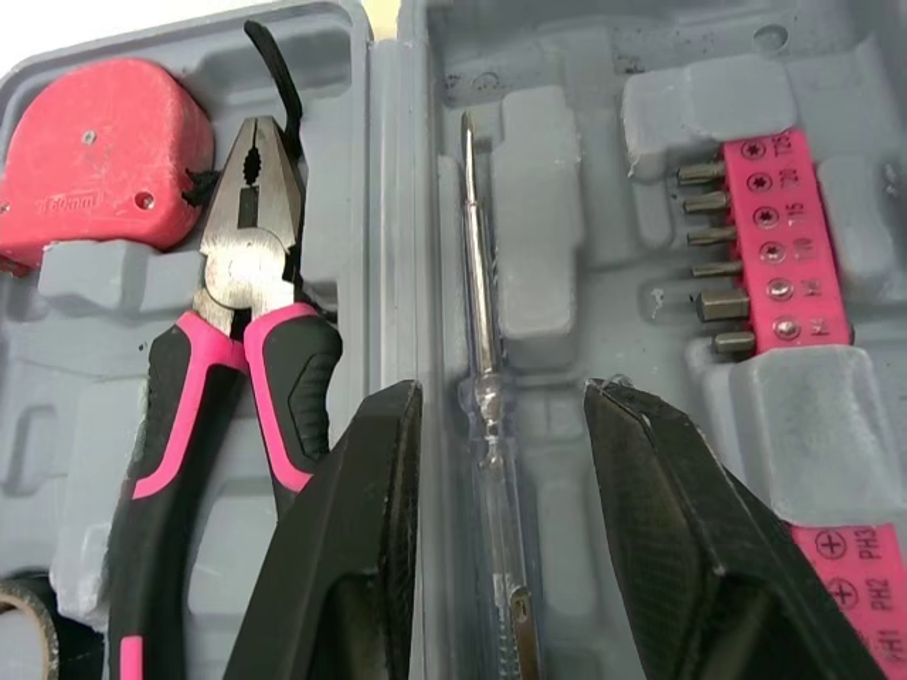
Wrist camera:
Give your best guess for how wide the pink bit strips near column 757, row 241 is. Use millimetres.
That'd be about 16 millimetres.
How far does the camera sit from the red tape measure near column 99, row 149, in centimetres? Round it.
Approximately 15 centimetres.
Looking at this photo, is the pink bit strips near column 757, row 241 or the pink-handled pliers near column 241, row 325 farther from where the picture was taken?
It's the pink-handled pliers.
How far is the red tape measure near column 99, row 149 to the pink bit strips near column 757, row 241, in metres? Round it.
Just about 0.17 metres.
